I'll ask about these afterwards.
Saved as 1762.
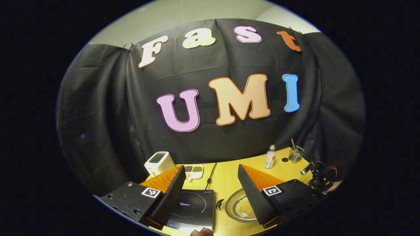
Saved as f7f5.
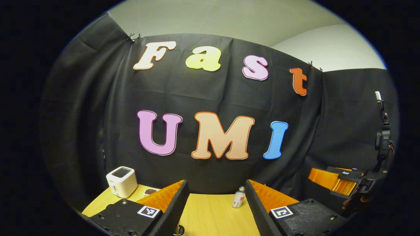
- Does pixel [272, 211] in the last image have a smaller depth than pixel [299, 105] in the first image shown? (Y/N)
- Y
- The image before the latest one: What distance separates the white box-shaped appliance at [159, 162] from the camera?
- 52.7 cm
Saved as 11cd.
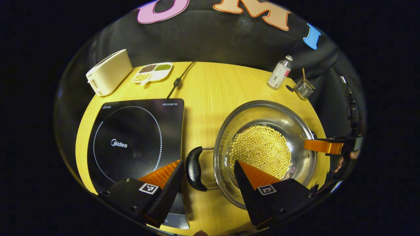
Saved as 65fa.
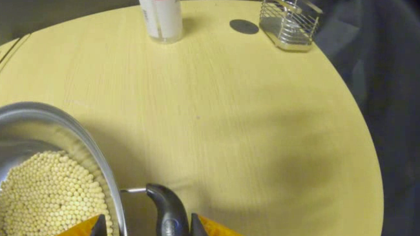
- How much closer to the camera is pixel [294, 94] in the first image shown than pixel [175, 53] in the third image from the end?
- 19.5 cm
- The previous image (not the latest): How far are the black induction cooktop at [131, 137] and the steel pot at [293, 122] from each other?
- 35.9 cm
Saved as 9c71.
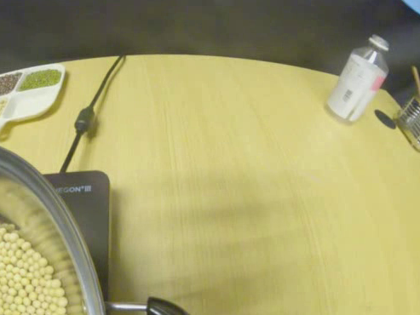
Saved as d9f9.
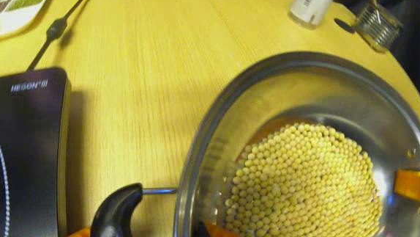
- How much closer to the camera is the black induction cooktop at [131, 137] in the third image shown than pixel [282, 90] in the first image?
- 37.9 cm
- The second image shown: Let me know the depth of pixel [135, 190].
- 54.8 cm
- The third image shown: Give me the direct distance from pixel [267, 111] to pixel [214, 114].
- 13.1 cm
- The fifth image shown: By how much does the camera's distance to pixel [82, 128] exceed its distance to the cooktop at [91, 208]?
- 8.5 cm
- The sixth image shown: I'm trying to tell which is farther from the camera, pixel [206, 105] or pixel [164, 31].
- Pixel [164, 31]
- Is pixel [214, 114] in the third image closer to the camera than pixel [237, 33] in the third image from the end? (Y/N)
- Y
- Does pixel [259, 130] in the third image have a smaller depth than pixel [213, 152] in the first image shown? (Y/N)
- Y
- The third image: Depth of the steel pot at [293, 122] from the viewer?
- 19.8 cm
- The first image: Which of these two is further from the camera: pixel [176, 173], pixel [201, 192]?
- Pixel [201, 192]
